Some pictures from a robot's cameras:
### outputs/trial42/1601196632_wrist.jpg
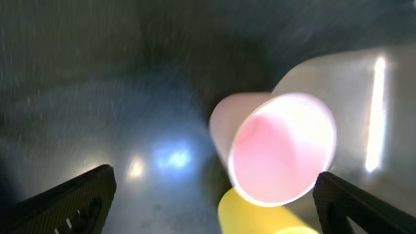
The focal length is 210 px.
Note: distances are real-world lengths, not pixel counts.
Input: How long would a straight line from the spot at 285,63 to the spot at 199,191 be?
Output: 19.1 centimetres
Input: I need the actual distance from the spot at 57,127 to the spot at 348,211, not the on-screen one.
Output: 22.8 centimetres
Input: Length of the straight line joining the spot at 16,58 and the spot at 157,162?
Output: 15.9 centimetres
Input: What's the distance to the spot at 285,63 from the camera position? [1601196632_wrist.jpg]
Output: 26.2 centimetres
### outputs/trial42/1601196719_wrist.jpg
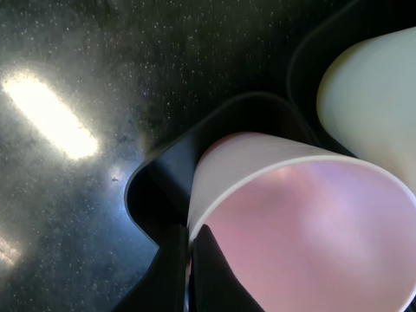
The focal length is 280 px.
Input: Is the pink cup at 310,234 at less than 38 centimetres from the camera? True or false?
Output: true
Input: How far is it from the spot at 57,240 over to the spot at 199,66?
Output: 16.0 centimetres
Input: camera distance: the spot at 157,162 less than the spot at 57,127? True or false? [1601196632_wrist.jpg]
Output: false
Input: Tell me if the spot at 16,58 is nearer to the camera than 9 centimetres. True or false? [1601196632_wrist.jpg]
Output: false
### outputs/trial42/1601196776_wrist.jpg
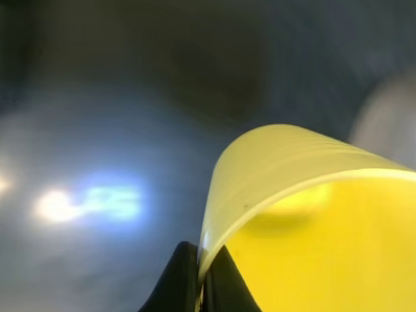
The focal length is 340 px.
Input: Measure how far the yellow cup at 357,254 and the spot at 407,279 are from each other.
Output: 2.1 centimetres
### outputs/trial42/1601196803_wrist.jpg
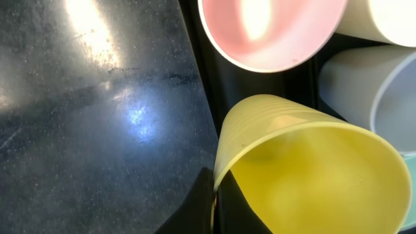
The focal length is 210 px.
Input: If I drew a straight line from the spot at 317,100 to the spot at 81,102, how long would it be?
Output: 24.3 centimetres
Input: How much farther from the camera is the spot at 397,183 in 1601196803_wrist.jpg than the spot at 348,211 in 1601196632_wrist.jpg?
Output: 2.6 centimetres
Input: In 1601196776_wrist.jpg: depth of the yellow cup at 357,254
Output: 14.8 centimetres
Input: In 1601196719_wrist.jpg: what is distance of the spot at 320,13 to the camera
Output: 18.5 centimetres
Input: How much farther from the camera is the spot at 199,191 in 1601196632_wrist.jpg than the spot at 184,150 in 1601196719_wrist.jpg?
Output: 6.3 centimetres
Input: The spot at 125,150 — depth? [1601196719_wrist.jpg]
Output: 18.7 centimetres
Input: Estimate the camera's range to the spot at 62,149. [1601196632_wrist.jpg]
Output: 20.3 centimetres
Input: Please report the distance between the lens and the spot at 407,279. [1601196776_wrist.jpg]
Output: 12.9 centimetres
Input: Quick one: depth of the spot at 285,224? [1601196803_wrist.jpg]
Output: 13.1 centimetres
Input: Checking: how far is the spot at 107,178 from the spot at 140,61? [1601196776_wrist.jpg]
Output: 8.6 centimetres
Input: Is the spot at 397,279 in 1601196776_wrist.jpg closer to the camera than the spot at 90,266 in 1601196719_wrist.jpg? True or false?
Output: true
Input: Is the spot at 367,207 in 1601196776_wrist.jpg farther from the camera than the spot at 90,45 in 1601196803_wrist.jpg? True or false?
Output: false
